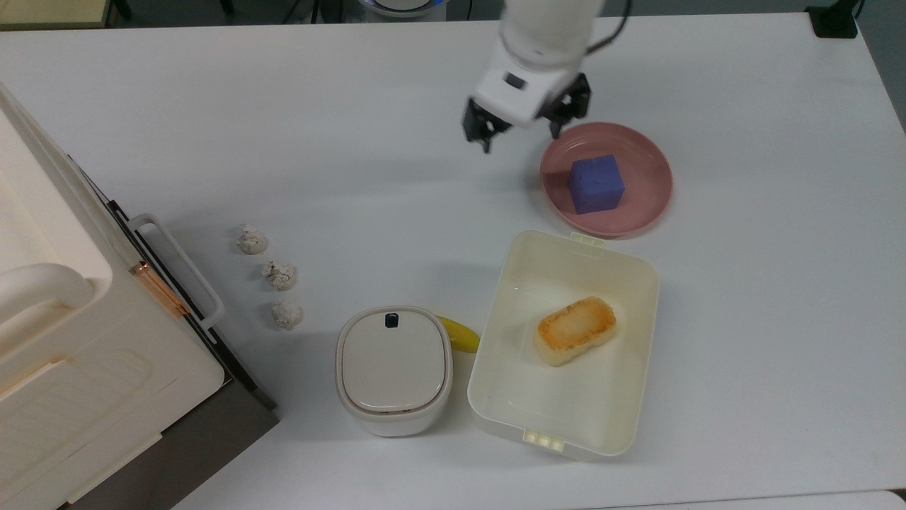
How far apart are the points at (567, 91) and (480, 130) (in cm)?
11.1
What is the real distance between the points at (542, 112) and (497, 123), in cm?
7.3
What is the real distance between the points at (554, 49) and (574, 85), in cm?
15.4
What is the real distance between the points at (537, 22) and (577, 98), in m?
0.202
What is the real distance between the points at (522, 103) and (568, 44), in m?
0.067
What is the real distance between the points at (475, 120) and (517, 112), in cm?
12.3
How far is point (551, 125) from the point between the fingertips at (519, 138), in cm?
4.4
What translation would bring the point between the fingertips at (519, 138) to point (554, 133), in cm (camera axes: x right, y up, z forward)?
4.5, 0.5, -0.8
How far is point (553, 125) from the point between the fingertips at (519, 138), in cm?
4.7
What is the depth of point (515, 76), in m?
0.609
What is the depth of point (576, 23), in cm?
54.6
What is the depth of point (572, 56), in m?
0.601
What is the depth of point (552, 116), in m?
0.746
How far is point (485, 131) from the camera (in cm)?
76.2
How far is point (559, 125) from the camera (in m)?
0.785
